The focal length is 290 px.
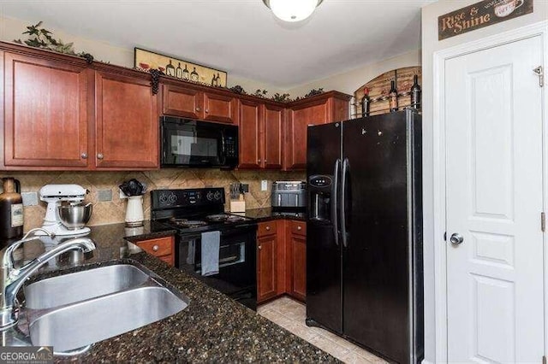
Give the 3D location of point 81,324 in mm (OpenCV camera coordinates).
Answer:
(-695, 516, 1054)

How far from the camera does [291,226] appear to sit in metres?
3.02

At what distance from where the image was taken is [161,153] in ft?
8.13

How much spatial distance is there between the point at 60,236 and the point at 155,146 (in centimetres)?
94

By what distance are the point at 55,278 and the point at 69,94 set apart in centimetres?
141

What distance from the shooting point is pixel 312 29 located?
89.2 inches

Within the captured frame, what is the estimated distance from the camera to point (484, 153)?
1.76 metres

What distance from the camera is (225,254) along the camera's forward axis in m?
2.59

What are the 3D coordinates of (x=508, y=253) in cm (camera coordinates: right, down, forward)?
(135, 41, 168)

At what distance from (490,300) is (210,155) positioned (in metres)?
2.38

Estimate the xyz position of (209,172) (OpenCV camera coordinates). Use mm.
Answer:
(-706, -108, 3184)

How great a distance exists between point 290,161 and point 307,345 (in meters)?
2.75

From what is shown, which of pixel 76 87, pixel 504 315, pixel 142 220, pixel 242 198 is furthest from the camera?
pixel 242 198

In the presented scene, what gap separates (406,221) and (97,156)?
2.27 m

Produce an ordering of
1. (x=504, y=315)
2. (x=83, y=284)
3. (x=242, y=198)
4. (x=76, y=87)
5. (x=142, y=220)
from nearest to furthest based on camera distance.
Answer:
(x=83, y=284) → (x=504, y=315) → (x=76, y=87) → (x=142, y=220) → (x=242, y=198)

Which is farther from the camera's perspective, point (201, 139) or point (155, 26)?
point (201, 139)

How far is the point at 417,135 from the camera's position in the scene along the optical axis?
6.67 feet

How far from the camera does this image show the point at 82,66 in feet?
6.92

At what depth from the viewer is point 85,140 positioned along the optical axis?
213cm

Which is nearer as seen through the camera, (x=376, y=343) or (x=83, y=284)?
(x=83, y=284)

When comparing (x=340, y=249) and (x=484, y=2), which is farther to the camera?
(x=340, y=249)

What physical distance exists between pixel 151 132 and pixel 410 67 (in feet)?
7.86

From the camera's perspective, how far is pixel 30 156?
192 centimetres
